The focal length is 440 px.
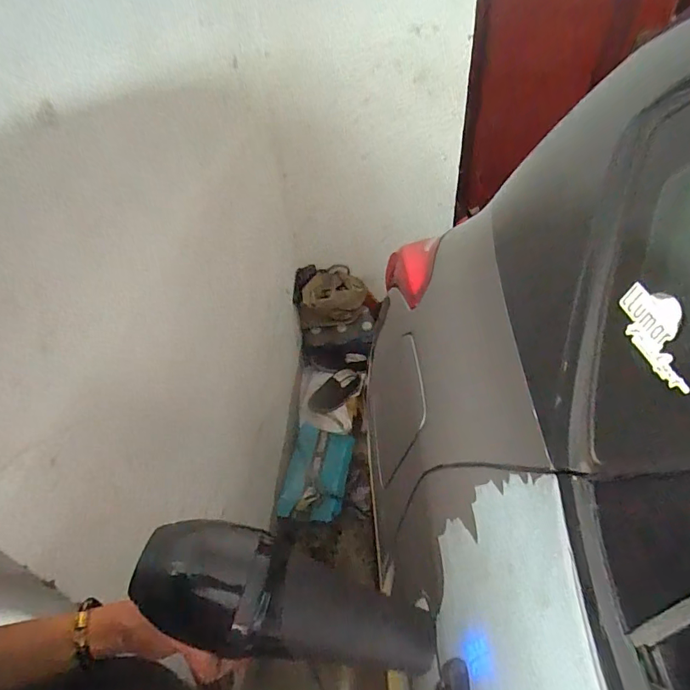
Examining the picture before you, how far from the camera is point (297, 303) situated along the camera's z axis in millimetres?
1620

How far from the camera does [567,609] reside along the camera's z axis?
319 millimetres

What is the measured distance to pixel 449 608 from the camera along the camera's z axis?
40.5 centimetres

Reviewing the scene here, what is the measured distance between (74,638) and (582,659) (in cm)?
39.1

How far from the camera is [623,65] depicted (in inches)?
18.10

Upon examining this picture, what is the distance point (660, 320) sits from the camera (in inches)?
12.31

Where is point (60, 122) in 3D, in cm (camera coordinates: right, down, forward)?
(-30.1, -23.6, 46.5)

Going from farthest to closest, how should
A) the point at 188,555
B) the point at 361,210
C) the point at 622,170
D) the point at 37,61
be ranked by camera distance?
the point at 361,210, the point at 37,61, the point at 622,170, the point at 188,555

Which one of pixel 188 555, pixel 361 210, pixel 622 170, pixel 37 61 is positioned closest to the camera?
pixel 188 555

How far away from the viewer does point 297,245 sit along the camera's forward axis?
1.70m

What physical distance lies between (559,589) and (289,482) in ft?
3.91

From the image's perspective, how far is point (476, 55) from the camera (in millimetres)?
1179

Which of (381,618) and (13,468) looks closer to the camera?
(381,618)

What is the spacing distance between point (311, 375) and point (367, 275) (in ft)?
1.48

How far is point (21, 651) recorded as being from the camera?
34.8cm

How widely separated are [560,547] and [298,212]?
4.600 ft

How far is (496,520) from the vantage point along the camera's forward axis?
1.316 feet

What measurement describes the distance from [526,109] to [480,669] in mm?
1576

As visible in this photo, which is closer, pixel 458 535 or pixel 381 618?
pixel 381 618

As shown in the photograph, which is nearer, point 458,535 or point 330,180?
point 458,535

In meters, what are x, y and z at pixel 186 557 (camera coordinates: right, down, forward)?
(-0.119, 0.160, 0.330)

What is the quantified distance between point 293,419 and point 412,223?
32.85 inches

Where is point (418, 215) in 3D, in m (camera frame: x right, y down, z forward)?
(0.263, -0.465, 1.579)
